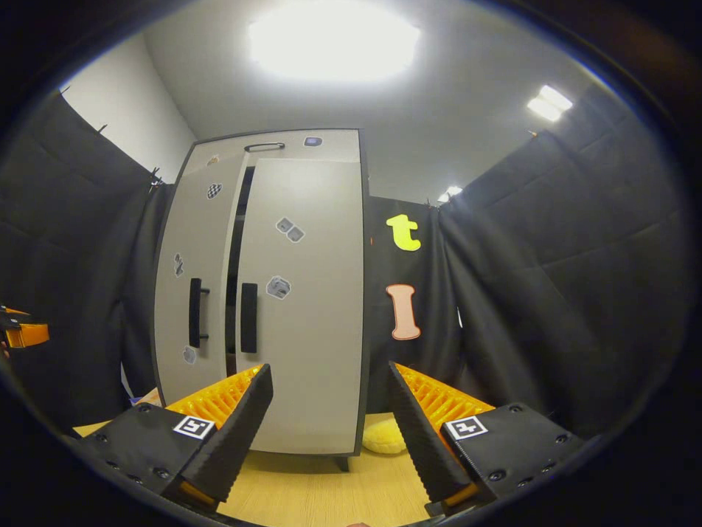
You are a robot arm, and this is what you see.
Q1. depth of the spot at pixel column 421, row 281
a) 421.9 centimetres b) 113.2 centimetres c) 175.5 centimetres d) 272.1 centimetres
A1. b

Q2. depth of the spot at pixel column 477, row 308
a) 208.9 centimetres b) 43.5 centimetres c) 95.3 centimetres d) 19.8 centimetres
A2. c

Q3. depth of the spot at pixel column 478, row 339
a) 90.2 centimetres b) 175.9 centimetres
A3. a

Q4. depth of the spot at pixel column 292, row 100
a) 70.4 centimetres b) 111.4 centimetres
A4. b

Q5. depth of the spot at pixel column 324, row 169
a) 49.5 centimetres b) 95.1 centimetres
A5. a

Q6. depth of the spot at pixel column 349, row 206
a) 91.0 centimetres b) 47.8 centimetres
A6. b

